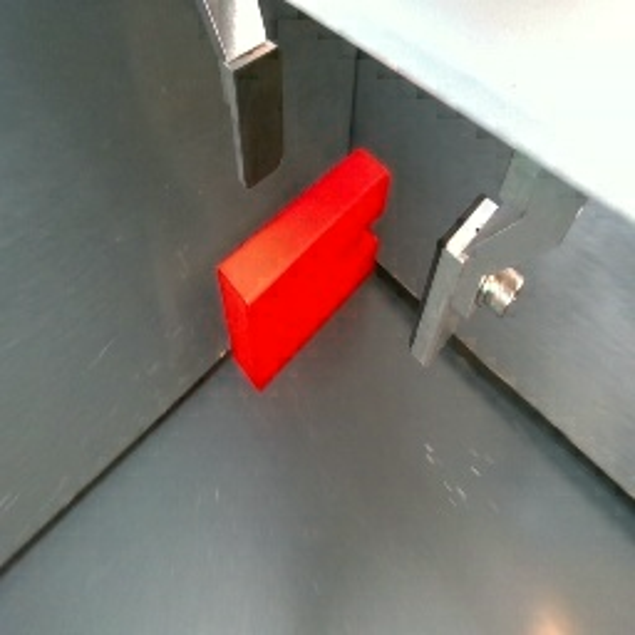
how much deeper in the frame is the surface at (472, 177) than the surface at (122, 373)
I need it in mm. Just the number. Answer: 34
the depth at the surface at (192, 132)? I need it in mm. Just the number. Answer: 205
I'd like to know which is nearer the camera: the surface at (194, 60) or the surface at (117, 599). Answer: surface at (117, 599)
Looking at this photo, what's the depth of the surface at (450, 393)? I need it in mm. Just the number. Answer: 226
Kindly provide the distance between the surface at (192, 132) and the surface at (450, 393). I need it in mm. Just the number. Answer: 180
